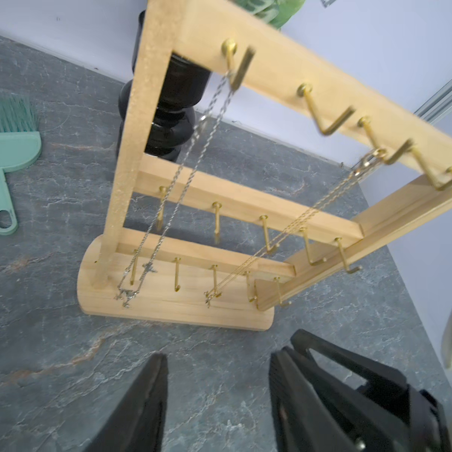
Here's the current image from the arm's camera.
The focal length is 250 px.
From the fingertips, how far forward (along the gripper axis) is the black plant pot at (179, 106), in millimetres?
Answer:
264 millimetres.
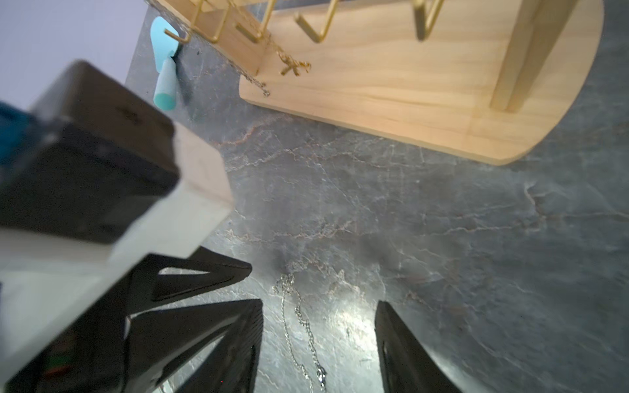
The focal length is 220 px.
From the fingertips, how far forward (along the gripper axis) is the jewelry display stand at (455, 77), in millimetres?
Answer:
77 millimetres.
